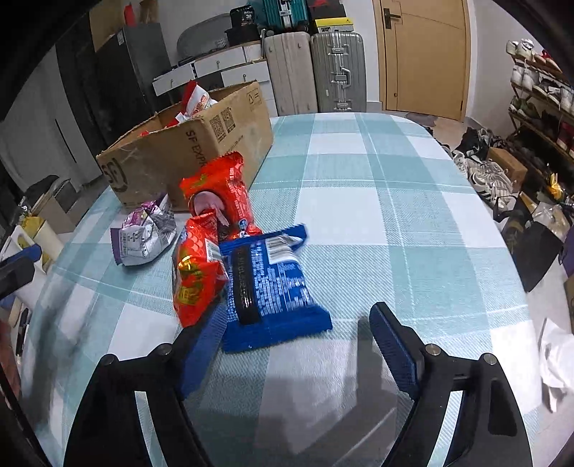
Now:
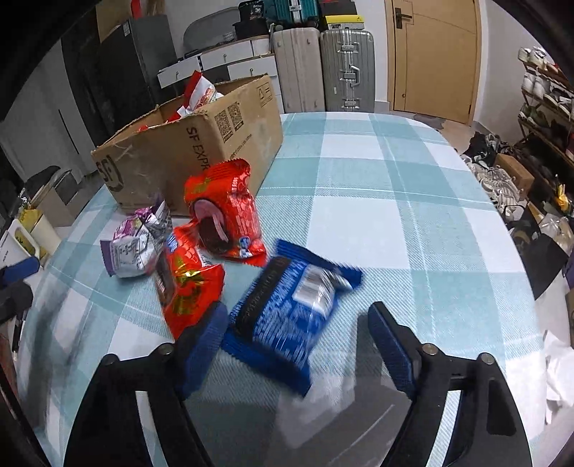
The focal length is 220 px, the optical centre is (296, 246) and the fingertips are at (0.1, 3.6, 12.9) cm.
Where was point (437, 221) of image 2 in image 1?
[415, 204]
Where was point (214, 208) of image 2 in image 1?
[213, 197]
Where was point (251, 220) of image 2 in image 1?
[246, 204]
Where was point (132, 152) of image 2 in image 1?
[137, 154]
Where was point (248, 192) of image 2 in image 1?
[243, 181]
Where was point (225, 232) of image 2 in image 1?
[225, 216]
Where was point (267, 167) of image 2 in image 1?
[258, 166]
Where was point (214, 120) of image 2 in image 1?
[209, 124]
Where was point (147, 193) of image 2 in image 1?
[150, 192]
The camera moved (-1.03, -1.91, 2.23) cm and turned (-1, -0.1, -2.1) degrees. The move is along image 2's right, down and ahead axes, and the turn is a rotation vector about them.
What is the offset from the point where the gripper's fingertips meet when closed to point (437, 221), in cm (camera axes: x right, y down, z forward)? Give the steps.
Same point in image 1: (415, 204)
Lens distortion: too large to triangulate
Depth by eye ≈ 18.5 cm
Right of the camera ≈ 14.0 cm
Down from the camera ≈ -2.5 cm
From the fingertips = (right, down, depth) - fingertips = (14.0, -2.5, 18.5) - (0.1, 3.6, 12.9) = (13.9, -6.1, 5.6) cm
Is that point where the fingertips would close? no
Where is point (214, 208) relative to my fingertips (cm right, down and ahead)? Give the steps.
Same point in image 1: (213, 197)
Lens distortion: too large to triangulate
Depth by eye ≈ 15.0 cm
Right of the camera ≈ -5.9 cm
Down from the camera ≈ -2.8 cm
From the fingertips = (right, down, depth) - fingertips = (-5.9, -2.8, 15.0) - (0.1, 3.6, 12.9) = (-6.0, -6.4, 2.1) cm
Is that point where the fingertips would close? no
